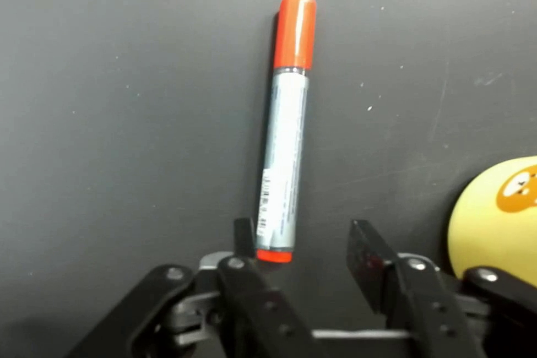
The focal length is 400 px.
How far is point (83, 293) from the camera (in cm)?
19.9
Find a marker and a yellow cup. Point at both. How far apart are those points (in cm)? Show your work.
Marker: at (291, 58), depth ≈ 19.3 cm
Yellow cup: at (514, 233), depth ≈ 17.4 cm
Difference across the image ≈ 12.4 cm
Depth difference = 19.3 - 17.4 = 1.9 cm
Total distance = sqrt(difference across the image^2 + depth difference^2) = sqrt(12.4^2 + 1.9^2) = 12.5 cm
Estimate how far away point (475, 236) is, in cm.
19.8
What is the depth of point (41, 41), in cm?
19.2
